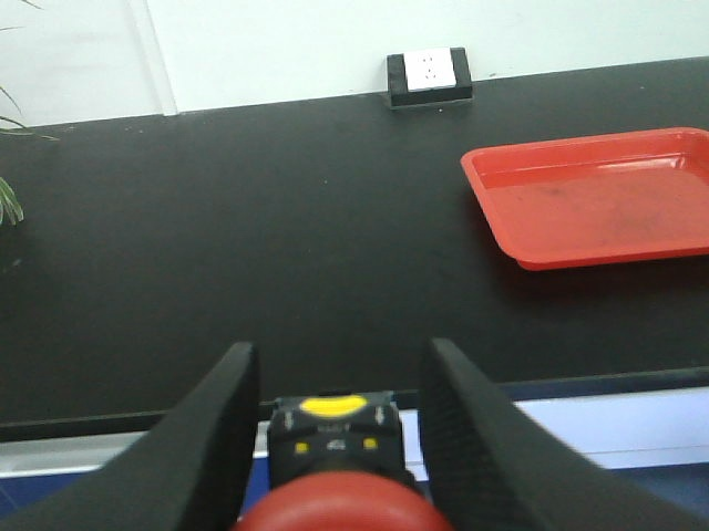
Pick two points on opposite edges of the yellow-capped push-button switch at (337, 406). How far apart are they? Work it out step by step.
True size: about 1.3 cm
Opposite edges: (301, 408), (364, 405)
Size in pixels = sqrt((364 - 301)^2 + (408 - 405)^2) = 63 px
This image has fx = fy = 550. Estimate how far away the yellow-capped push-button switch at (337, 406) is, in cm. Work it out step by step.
Depth = focal length * true size / size in pixels = 550 * 1.3 / 63 = 11.3 cm
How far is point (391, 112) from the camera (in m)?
0.98
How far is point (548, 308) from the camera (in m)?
0.53
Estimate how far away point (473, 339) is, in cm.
50.6
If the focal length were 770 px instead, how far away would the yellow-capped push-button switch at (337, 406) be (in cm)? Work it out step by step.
Depth = focal length * true size / size in pixels = 770 * 1.3 / 63 = 15.9 cm
